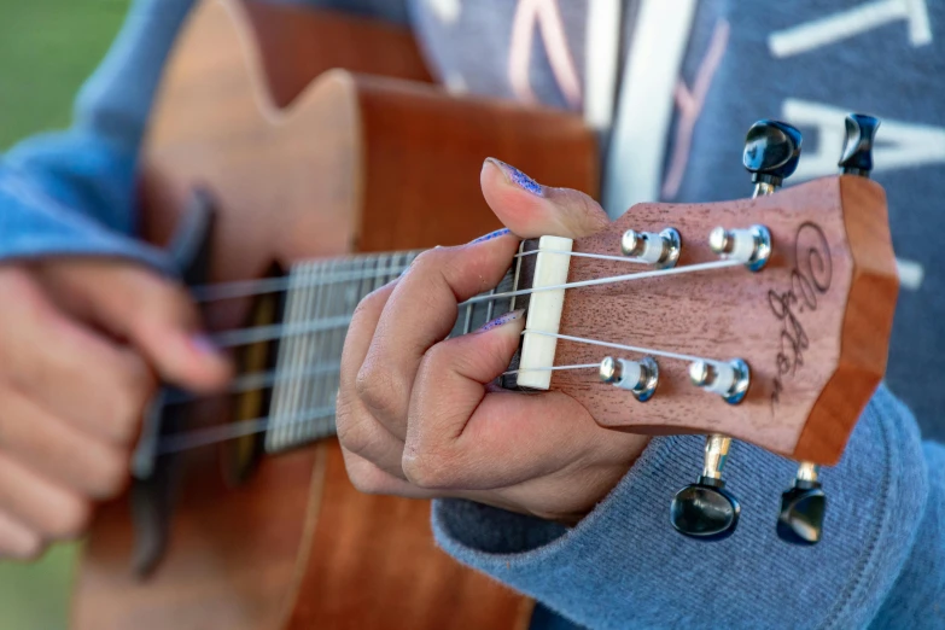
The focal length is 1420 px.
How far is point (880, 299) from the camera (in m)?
0.31
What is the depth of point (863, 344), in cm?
31.2
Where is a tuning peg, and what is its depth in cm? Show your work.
Position in the image: (707, 499)
Endpoints: (699, 538), (721, 436)
Apparent size = sqrt((721 - 699)^2 + (538 - 436)^2) = 104 px
Real size ≈ 2.5 cm
Distance from the camera = focal length * real size / apparent size = 1420 * 2.5 / 104 = 34.1 cm
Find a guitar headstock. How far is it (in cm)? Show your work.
Position in the image: (740, 319)
Endpoints: (613, 427), (881, 188)
Apparent size = sqrt((881 - 613)^2 + (427 - 188)^2) = 359 px
Real size ≈ 8.4 cm
Distance from the camera = focal length * real size / apparent size = 1420 * 8.4 / 359 = 33.2 cm
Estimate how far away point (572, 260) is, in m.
0.38
